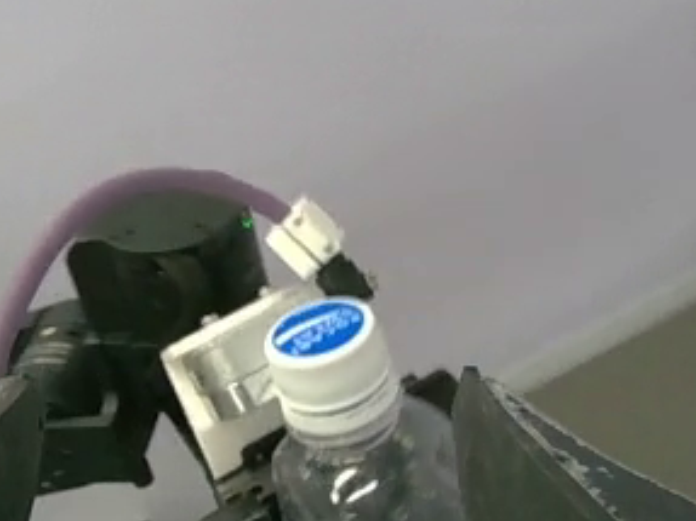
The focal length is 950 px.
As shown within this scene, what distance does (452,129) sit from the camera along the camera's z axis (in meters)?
0.875

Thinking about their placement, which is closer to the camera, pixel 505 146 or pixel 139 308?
pixel 139 308

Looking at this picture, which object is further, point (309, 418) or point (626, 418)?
point (626, 418)

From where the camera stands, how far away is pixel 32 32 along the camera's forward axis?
691 mm

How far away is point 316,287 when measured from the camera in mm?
286

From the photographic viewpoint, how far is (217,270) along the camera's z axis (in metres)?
0.338

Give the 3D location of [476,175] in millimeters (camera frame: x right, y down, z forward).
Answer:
(120, -80, 910)

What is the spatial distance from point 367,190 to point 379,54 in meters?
0.125

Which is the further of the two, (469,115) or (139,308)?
(469,115)

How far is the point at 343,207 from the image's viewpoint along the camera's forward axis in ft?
2.841

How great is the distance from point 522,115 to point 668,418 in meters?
0.305

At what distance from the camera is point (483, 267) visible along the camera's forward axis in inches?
37.91

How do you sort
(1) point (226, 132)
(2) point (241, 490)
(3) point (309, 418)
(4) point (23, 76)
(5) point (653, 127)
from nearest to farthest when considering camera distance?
(3) point (309, 418) → (2) point (241, 490) → (4) point (23, 76) → (1) point (226, 132) → (5) point (653, 127)

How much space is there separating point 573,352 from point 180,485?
0.417 metres

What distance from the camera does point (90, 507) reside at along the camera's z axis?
2.977ft

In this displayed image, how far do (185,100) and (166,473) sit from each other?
0.379 m

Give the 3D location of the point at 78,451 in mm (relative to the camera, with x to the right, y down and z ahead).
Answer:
(-110, 78, 379)

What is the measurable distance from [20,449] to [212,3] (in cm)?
65.0

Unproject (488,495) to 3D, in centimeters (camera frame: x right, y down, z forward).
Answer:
(1.8, 3.1, 12.7)

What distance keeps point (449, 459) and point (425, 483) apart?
13 mm

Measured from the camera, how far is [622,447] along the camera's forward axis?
86.4 centimetres

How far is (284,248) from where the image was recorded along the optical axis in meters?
0.287

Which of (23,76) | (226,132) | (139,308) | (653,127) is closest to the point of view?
(139,308)
